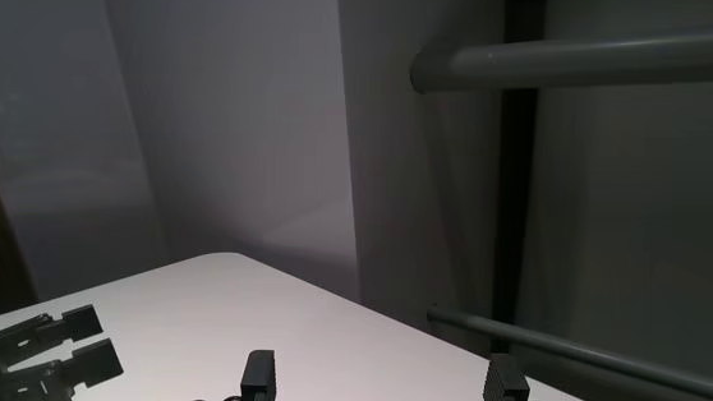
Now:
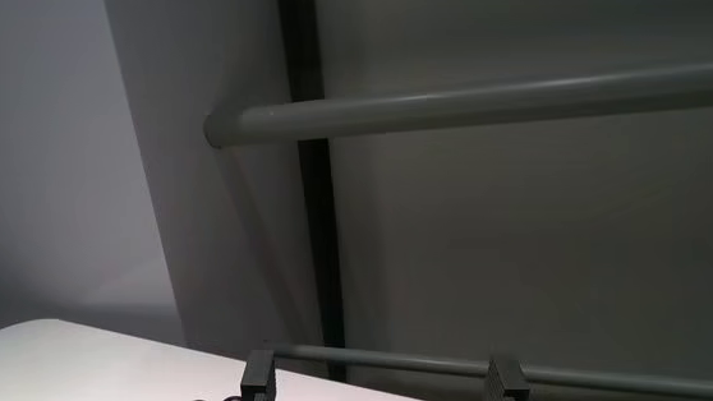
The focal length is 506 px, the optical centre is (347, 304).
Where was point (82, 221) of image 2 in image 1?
[276, 160]
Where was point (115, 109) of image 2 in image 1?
[325, 44]
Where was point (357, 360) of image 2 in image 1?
[536, 344]
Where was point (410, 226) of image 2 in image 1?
[624, 198]
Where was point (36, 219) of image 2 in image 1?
[234, 154]
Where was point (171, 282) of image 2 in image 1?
[355, 234]
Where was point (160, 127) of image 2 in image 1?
[366, 65]
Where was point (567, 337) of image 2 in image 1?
out of view
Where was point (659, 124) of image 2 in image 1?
out of view
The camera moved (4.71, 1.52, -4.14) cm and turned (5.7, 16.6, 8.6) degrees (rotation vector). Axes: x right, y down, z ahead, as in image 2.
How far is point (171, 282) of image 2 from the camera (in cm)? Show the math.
Same point in image 1: (355, 234)
Lens distortion: small
Corrected for the turn = (355, 234) rotated by (-5.7, -16.6, -8.6) degrees = (199, 294)
Shift in x = 199 − 171 = 28 px
Pixels from centre = 199 − 347 = -148 px
Depth = (focal length × move right − pixels from centre × move ahead) / shift = (506 × 4.71 − (-148) × (-4.14)) / 28 = (2383.26 − 612.72) / 28 = 1770.54 / 28 = 63.2 cm
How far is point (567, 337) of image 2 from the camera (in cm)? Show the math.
Same point in image 1: out of view, so can't triangulate
Depth ≈ 81.2 cm
